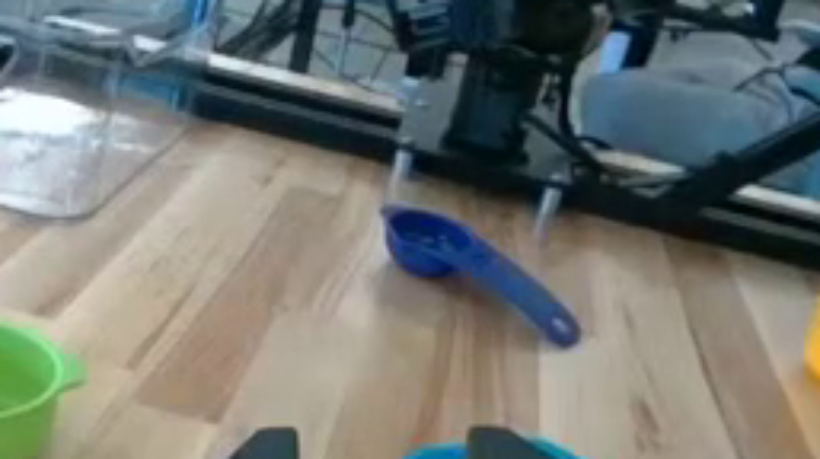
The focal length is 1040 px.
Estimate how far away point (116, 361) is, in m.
0.446
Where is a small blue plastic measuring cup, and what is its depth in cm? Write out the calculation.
Location: (432, 243)
Opposite edges: (387, 225), (574, 314)
Apparent size = sqrt((574 - 387)**2 + (314 - 225)**2) = 207 px
Physical size ~ 11.3 cm
Distance = focal length * physical size / apparent size = 1040 * 11.3 / 207 = 56.8 cm
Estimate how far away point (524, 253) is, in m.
0.647
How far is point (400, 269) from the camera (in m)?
0.589
